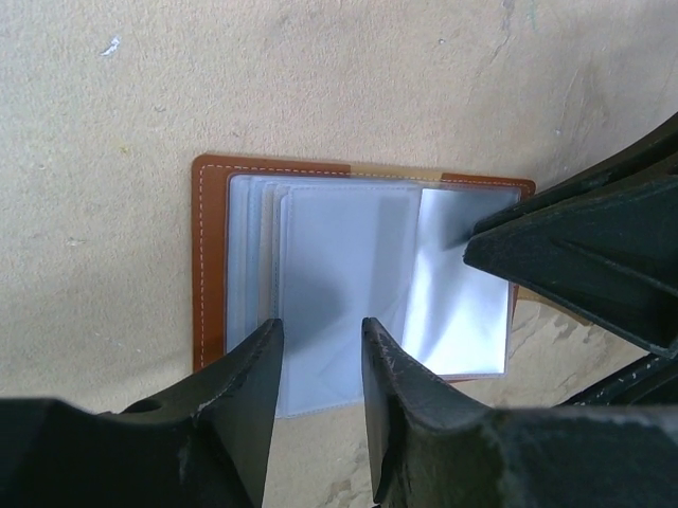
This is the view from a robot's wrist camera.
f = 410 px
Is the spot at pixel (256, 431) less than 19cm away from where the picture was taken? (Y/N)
Y.
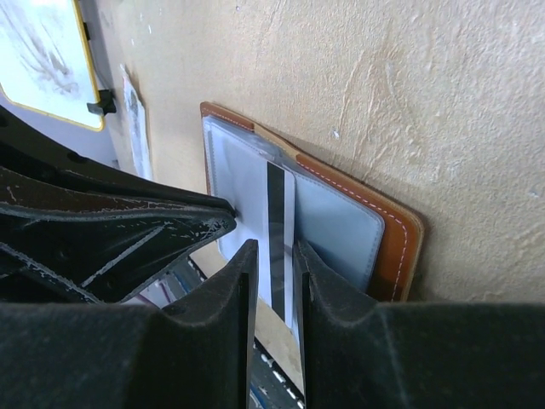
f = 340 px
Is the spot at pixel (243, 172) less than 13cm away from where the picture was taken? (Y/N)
N.
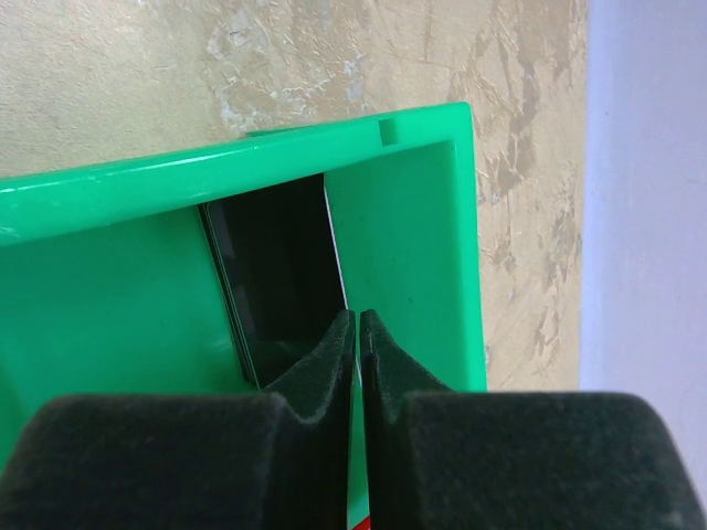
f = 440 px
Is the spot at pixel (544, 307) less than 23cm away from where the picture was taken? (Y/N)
N.
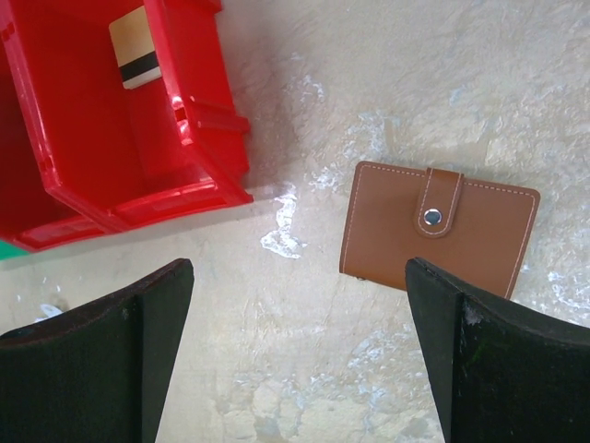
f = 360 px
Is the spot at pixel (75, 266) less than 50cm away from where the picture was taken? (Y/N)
Y.
